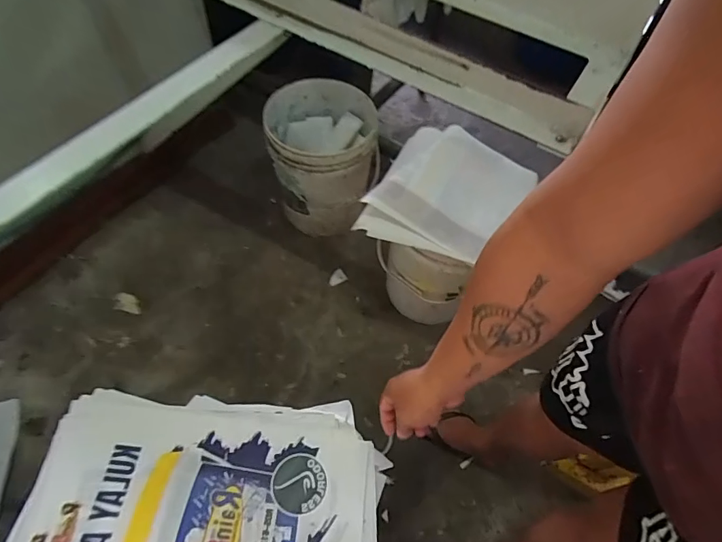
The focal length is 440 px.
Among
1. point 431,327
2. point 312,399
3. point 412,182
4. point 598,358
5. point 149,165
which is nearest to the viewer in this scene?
point 598,358

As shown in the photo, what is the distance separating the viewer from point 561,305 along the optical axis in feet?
1.17

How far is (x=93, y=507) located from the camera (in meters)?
0.56

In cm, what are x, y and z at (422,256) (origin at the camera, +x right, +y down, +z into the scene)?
(13.4, -3.3, 96.1)

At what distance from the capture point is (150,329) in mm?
1196

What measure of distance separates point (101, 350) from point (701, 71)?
1328 mm

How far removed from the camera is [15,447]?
3.376 ft

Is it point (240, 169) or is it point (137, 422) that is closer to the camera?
point (137, 422)

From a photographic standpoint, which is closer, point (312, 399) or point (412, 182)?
point (412, 182)

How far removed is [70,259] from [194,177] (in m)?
0.44

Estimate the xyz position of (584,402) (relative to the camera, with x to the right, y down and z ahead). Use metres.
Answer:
(0.274, 0.161, 0.540)

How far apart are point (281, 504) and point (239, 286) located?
764 mm

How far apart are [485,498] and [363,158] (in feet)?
2.87

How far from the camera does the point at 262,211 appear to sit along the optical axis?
56.04 inches

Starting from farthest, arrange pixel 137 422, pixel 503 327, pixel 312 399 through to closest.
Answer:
pixel 312 399 > pixel 137 422 > pixel 503 327

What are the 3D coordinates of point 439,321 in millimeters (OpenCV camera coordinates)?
(227, 143, 1265)

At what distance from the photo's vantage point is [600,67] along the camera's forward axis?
70.2 centimetres

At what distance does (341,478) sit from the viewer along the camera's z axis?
23.70 inches

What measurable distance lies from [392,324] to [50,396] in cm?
90.0

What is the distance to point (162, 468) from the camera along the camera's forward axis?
0.59m

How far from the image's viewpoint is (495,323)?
15.21 inches

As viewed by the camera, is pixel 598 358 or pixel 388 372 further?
pixel 388 372

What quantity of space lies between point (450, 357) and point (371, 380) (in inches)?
30.11
